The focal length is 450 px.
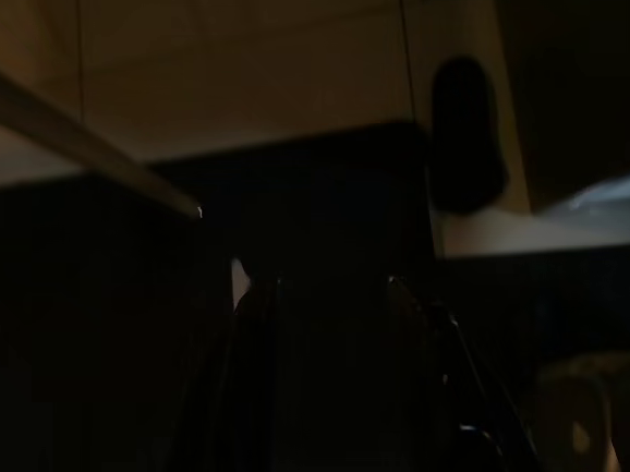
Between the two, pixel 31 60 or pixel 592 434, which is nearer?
pixel 592 434

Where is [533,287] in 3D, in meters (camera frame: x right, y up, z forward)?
(0.293, -0.069, 0.591)

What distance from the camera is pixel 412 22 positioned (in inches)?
26.54

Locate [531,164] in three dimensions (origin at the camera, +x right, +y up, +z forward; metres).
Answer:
(0.277, 0.092, 0.566)

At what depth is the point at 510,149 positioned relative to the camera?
1.987ft

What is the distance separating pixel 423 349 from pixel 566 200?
0.483 meters

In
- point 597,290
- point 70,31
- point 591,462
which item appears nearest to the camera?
point 591,462

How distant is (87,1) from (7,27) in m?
0.178

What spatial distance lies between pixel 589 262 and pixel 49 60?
38.64 inches

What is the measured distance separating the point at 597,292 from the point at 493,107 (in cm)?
28.7

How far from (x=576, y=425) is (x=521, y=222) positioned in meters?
0.382

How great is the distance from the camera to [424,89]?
2.154ft

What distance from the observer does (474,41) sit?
648 millimetres

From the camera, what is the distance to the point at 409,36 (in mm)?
672

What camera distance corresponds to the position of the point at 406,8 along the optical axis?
0.678 metres

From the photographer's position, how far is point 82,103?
818 mm

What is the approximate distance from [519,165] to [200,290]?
51.0 cm

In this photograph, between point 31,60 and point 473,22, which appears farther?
point 31,60

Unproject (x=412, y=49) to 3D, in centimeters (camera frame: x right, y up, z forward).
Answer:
(14.6, 28.1, 66.9)

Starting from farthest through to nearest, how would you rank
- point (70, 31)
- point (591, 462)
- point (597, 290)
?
1. point (70, 31)
2. point (597, 290)
3. point (591, 462)

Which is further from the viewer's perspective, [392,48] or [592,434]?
[392,48]

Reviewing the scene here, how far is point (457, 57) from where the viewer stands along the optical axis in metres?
0.652

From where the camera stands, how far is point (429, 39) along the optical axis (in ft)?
2.177
